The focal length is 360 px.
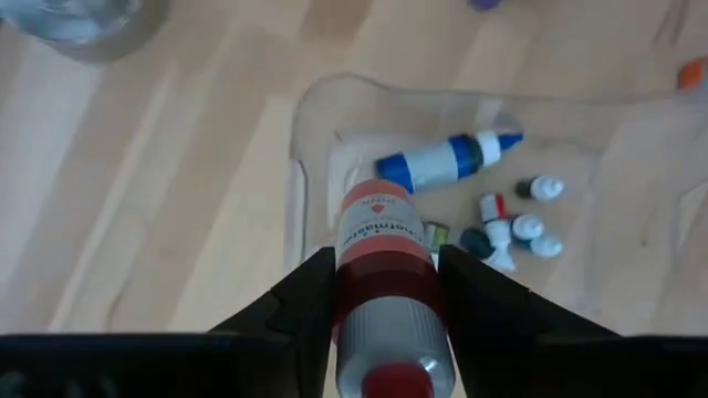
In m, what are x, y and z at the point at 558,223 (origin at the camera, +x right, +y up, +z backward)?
(0.171, -0.017, -0.302)

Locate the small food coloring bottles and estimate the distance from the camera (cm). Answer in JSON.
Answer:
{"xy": [520, 224], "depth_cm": 27.3}

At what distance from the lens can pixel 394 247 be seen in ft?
0.33

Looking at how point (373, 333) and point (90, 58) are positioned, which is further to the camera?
point (90, 58)

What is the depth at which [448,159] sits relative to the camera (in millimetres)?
271

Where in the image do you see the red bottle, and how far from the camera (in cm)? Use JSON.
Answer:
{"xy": [383, 281], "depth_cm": 9.0}

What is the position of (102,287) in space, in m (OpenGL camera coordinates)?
(-0.215, -0.071, -0.299)

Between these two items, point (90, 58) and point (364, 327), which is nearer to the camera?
point (364, 327)

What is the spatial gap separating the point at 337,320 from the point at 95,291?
0.998 feet

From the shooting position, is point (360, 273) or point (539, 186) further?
point (539, 186)

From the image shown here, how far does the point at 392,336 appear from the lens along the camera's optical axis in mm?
76

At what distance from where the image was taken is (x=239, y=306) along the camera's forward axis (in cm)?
30.1

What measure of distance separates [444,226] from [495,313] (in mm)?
226

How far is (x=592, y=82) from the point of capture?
0.31 m

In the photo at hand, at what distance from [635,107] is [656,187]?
0.07m

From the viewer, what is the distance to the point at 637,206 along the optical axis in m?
0.30

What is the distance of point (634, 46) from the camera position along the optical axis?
30.7 centimetres

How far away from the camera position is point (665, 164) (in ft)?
1.00

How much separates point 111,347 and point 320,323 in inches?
1.82
